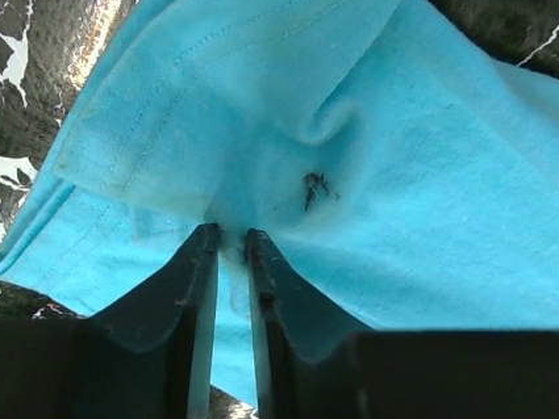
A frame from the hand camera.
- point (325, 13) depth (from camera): 11.9 cm
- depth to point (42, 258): 17.2 cm
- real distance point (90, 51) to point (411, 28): 8.7 cm
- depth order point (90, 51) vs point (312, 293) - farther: Point (90, 51)
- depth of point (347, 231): 15.9 cm
